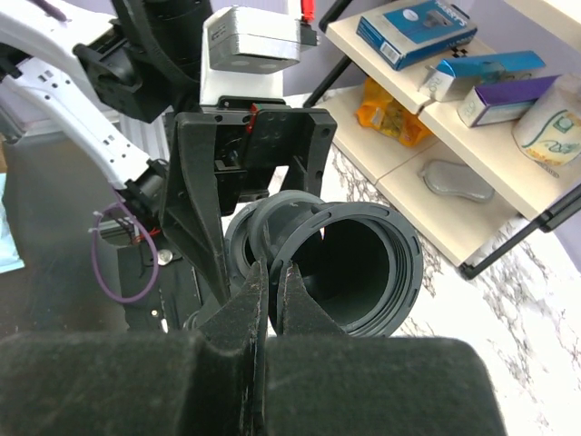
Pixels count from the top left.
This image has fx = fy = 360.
Input: Does the spot at pixel column 351, row 51 or the spot at pixel column 477, row 369 sit farther from the camera?
A: the spot at pixel column 477, row 369
B: the spot at pixel column 351, row 51
Output: B
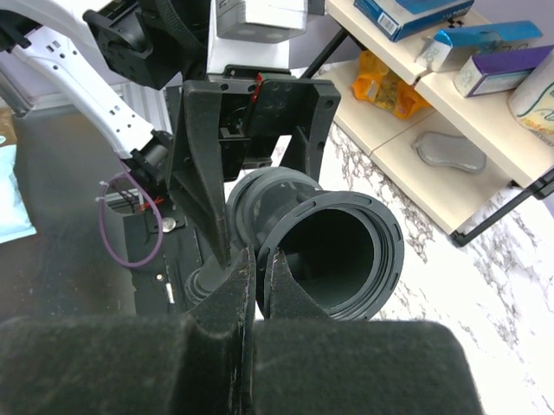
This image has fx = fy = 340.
Input: Does the spot at pixel column 226, row 259 or the spot at pixel column 506, row 343 sit farther from the camera?
A: the spot at pixel column 506, row 343
B: the spot at pixel column 226, row 259
Output: A
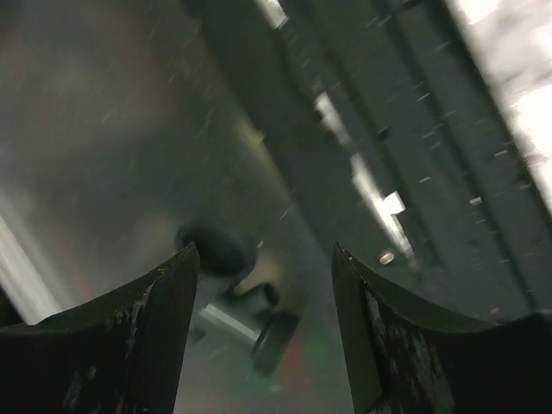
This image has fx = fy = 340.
Input: Does the spot at pixel column 220, row 390 or the spot at pixel column 274, row 346 sit farther from the camera?
A: the spot at pixel column 220, row 390
B: the spot at pixel column 274, row 346
Output: A
